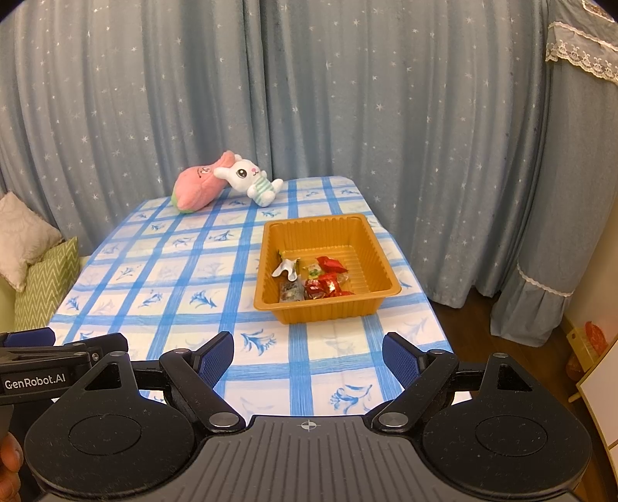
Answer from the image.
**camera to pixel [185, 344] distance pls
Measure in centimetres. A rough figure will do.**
42

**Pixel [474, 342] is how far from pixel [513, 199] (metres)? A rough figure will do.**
0.72

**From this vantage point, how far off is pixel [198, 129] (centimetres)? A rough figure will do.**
94

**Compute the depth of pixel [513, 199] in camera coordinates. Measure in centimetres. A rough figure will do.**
109

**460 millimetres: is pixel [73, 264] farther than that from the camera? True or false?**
true

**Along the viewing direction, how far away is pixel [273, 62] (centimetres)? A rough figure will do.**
79

